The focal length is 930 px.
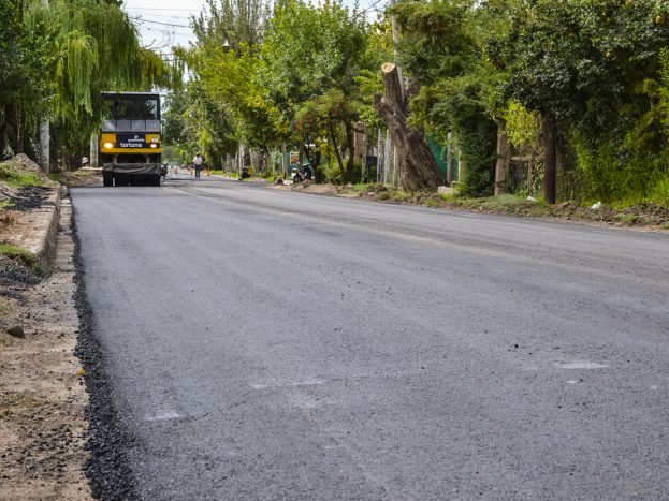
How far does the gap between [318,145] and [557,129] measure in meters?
23.7

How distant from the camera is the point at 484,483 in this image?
11.3 feet

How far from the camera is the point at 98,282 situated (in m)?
9.01

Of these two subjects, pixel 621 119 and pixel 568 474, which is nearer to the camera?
pixel 568 474

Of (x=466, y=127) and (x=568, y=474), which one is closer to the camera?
(x=568, y=474)

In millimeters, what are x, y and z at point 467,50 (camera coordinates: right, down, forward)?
(4054, -6080, 28362)

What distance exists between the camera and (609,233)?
1509cm

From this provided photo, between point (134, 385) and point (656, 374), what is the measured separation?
282cm

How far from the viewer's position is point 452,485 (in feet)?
11.3

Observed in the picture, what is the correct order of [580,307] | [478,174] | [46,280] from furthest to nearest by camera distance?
[478,174], [46,280], [580,307]

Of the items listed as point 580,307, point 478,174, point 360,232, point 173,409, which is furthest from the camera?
point 478,174

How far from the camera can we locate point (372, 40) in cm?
4473

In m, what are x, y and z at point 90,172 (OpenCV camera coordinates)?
(-13.96, -4.49, 53.69)

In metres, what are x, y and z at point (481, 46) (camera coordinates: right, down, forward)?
(4.03, -5.58, 25.49)

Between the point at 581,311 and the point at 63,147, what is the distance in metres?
44.3

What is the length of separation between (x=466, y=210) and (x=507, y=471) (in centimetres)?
2000

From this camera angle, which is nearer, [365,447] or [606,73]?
[365,447]

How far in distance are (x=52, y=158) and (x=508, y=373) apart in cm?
4023

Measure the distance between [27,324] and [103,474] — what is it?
133 inches

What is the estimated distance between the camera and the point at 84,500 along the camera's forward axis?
11.2ft

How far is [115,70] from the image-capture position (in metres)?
33.7

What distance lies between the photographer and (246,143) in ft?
198

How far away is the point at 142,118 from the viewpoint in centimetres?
3916
